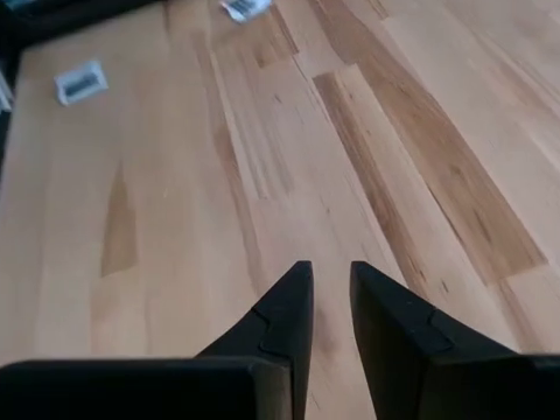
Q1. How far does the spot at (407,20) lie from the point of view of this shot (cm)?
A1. 36 cm

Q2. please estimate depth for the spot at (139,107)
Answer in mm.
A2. 382 mm

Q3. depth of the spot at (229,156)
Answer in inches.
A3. 13 in

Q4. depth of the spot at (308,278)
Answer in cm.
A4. 9 cm

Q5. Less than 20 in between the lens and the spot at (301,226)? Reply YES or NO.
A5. YES

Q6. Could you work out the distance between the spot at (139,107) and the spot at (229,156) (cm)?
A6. 13 cm

